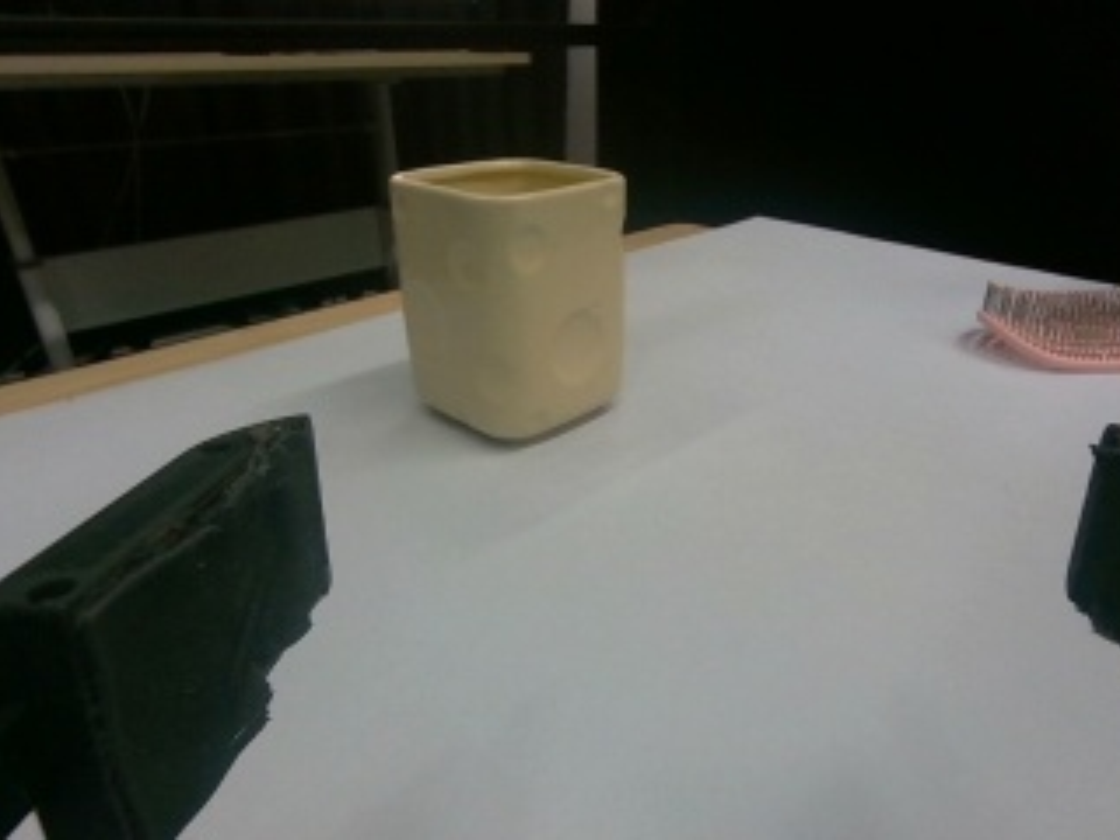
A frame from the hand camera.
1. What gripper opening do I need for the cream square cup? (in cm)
Something like 9.6 centimetres.
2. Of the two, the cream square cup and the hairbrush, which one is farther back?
The hairbrush is farther.
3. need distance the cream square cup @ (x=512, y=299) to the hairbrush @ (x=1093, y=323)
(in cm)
Close to 35.5 centimetres.
